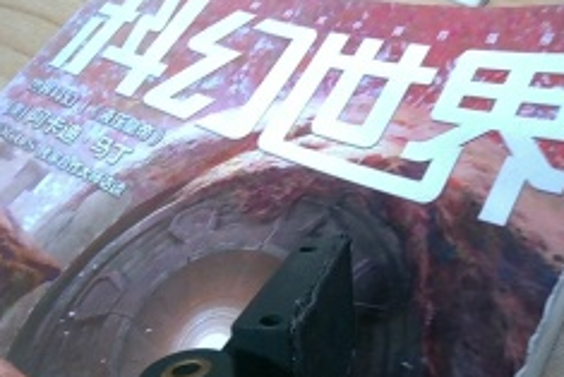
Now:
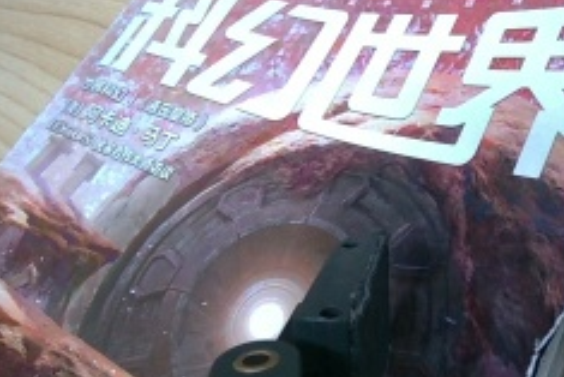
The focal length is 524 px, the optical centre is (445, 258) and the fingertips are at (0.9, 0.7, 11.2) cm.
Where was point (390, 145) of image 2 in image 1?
[352, 174]
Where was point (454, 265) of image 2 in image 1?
[414, 307]
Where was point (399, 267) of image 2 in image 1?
[356, 304]
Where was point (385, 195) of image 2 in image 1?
[344, 227]
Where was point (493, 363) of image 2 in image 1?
out of view
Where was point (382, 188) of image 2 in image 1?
[342, 219]
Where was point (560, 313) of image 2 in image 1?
[520, 367]
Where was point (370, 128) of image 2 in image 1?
[333, 154]
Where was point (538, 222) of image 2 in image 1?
[502, 270]
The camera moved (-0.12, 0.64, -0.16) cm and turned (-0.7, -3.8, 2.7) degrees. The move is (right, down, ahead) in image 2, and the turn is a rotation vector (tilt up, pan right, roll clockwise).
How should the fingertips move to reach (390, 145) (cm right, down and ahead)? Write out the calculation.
Match in image 1: (352, 174)
Lens distortion: small
With the camera's turn undone = (352, 174) rotated by (0.7, 3.8, -2.7) degrees = (383, 172)
Parallax in y = 172 − 145 = 27 px
Pixels from centre = 172 − 258 = -86 px
Depth = (focal length × move down − pixels from centre × move ahead) ÷ parallax = (524 × 0.64 − (-86) × (-0.16)) ÷ 27 = (335.36 − 13.76) ÷ 27 = 321.6 ÷ 27 = 11.9 cm
Right of the camera = (x − centre x) × depth ÷ focal length = (390 − 445) × 11.9 ÷ 524 = -1.2 cm
Down from the camera = (y − centre y) × depth ÷ focal length = (145 − 258) × 11.9 ÷ 524 = -2.6 cm
From the fingertips = (right, down, depth) − fingertips = (-1.2, -2.6, 11.9) − (0.9, 0.7, 11.2) = (-2.1, -3.3, 0.7) cm
Would closing now pinch that exact spot? no
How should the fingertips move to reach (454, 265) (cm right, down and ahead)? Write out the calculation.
Match in image 1: (414, 307)
Lens distortion: small
With the camera's turn undone = (414, 307) rotated by (0.7, 3.8, -2.7) degrees = (451, 301)
Parallax in y = 301 − 265 = 36 px
Pixels from centre = 301 − 258 = 43 px
Depth = (focal length × move down − pixels from centre × move ahead) ÷ parallax = (524 × 0.64 − 43 × (-0.16)) ÷ 36 = (335.36 − (-6.88)) ÷ 36 = 342.24 ÷ 36 = 9.5 cm
Right of the camera = (x − centre x) × depth ÷ focal length = (454 − 445) × 9.5 ÷ 524 = 0.2 cm
Down from the camera = (y − centre y) × depth ÷ focal length = (265 − 258) × 9.5 ÷ 524 = 0.1 cm
From the fingertips = (right, down, depth) − fingertips = (0.2, 0.1, 9.5) − (0.9, 0.7, 11.2) = (-0.7, -0.6, -1.7) cm
Would closing now pinch that exact spot? maybe
